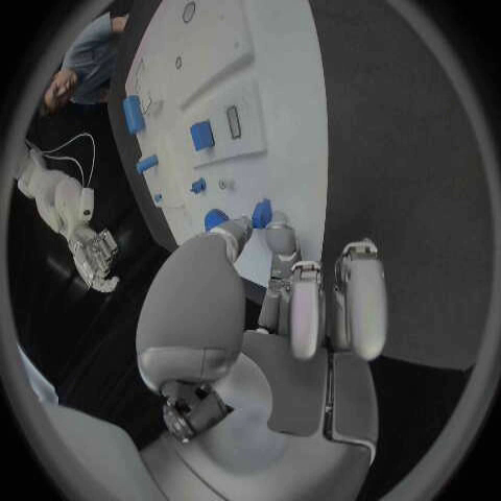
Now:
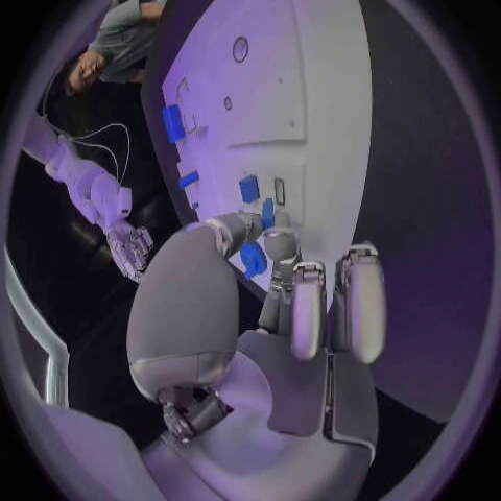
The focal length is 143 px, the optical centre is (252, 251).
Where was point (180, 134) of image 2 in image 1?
[139, 123]
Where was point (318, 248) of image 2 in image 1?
[289, 178]
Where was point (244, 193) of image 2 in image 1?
[196, 140]
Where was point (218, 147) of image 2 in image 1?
[173, 114]
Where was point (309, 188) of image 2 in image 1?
[265, 104]
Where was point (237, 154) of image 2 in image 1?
[190, 111]
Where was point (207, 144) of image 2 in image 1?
[163, 118]
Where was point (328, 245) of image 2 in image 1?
[300, 167]
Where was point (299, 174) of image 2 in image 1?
[250, 91]
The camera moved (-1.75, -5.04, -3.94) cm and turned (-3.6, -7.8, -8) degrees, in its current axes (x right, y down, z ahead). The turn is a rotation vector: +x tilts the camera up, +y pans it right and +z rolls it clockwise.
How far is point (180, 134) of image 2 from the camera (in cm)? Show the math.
In image 1: (139, 123)
Lens distortion: too large to triangulate
Depth ≈ 22.8 cm
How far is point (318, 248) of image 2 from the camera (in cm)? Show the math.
In image 1: (289, 178)
Lens distortion: too large to triangulate
Depth ≈ 14.8 cm
